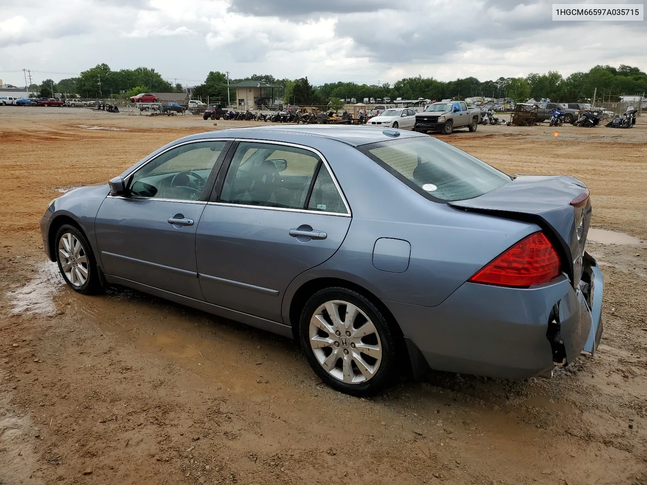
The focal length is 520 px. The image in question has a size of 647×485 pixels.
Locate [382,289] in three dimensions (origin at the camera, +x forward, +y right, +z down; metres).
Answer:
(2.88, 0.33, 0.26)

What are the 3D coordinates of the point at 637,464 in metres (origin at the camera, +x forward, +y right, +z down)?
(2.62, 1.59, 1.12)

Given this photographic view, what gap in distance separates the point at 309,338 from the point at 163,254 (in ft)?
4.82

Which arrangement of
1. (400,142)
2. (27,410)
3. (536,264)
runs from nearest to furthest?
(536,264) < (27,410) < (400,142)

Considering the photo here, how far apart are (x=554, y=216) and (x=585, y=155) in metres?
17.4

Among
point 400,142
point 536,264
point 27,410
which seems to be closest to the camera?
point 536,264

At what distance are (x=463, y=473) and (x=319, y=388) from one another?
109cm

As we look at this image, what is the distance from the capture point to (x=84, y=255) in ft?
15.9

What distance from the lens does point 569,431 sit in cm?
290

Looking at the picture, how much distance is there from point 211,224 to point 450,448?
7.07 feet

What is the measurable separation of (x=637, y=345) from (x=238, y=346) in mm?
3012

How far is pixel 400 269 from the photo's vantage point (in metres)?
2.82

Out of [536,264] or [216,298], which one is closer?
[536,264]

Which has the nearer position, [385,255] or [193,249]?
[385,255]

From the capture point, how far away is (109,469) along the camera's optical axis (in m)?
2.65

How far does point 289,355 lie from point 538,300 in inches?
75.8

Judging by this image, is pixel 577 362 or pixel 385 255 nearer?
pixel 385 255

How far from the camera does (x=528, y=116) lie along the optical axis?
38344 millimetres

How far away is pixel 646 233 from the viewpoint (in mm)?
7121

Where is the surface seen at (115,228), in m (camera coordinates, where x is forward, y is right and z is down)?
(4.41, -1.77, -0.12)

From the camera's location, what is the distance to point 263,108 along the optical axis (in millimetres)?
78688

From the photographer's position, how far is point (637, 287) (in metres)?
4.99

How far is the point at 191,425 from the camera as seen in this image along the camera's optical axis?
2986 mm
